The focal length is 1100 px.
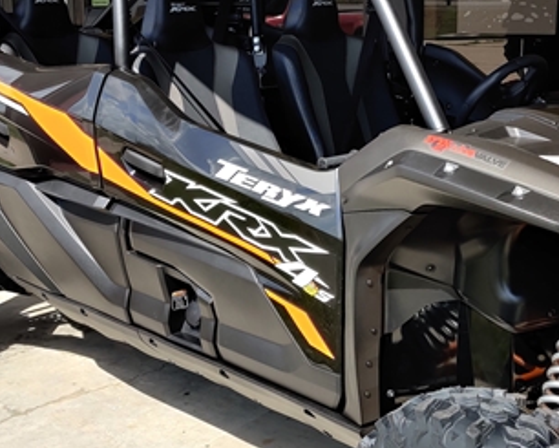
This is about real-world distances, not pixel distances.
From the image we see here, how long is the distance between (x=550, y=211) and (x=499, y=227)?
17.6 inches

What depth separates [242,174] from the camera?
128 inches

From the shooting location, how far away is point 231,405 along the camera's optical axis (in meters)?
4.45

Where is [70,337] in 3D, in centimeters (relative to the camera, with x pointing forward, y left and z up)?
(539, 100, -54)

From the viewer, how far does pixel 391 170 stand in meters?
2.72

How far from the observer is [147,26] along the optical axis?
4153 mm

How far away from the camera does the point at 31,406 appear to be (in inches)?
178

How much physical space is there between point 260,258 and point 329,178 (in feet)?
1.24

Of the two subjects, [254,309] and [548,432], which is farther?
[254,309]

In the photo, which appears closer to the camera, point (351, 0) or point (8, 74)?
point (8, 74)

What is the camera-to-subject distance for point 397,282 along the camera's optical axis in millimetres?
2946

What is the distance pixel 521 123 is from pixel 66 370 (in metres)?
2.78

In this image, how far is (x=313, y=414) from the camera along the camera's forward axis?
3204mm

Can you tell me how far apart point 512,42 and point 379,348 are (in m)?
4.91

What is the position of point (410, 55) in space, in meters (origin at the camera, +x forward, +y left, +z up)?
(2.88, -0.34, 0.44)

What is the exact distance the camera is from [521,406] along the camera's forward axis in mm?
2504

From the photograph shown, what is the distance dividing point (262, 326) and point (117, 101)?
0.93 m

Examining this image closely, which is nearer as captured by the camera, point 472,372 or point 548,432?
point 548,432

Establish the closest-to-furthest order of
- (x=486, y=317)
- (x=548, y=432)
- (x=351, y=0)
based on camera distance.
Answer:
(x=548, y=432) < (x=486, y=317) < (x=351, y=0)

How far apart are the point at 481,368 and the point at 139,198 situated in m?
1.29

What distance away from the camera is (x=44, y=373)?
4908mm

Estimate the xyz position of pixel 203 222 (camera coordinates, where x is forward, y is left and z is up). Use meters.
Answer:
(3.39, 0.23, 0.00)

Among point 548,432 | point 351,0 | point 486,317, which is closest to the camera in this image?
point 548,432
